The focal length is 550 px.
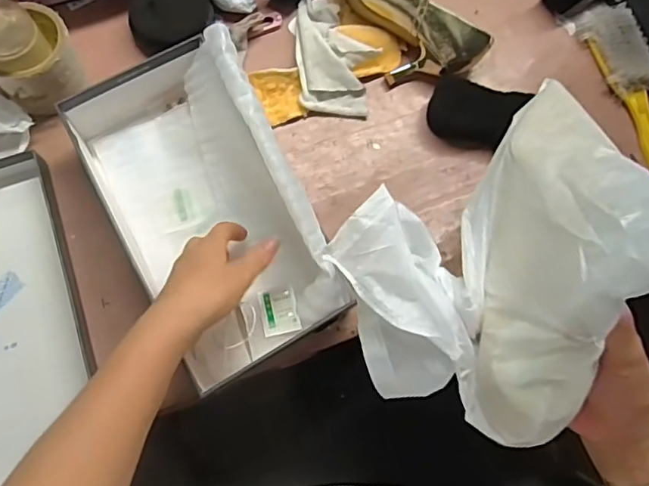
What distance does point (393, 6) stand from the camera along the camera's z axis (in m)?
0.57

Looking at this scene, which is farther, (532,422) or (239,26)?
(239,26)

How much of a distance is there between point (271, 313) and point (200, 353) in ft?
0.25

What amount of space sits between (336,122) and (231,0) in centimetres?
18.1

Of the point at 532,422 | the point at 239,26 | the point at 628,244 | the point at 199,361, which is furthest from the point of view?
the point at 239,26

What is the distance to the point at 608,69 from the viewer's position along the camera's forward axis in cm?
63.1

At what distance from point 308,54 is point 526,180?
1.063ft

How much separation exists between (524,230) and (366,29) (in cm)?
35.4

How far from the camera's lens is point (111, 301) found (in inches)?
21.19

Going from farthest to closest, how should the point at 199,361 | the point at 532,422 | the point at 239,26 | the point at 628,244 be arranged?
the point at 239,26 > the point at 199,361 > the point at 532,422 > the point at 628,244

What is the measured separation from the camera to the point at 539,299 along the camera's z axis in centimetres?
31.0

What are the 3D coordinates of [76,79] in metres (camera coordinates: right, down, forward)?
(-0.273, -0.179, 0.561)

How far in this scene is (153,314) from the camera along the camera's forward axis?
0.39m

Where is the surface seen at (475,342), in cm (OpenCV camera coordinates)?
(9.1, 5.9, 36.4)

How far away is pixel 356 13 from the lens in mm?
613

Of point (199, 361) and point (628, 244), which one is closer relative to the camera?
point (628, 244)

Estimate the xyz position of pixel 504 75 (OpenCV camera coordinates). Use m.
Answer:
(0.204, -0.196, 0.641)

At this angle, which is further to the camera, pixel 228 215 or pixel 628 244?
pixel 228 215

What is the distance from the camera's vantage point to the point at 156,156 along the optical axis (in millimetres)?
555

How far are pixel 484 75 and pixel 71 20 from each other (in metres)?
0.49

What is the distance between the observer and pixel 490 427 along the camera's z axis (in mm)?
354

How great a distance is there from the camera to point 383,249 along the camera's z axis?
36.1 centimetres

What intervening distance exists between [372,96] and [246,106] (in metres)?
0.21
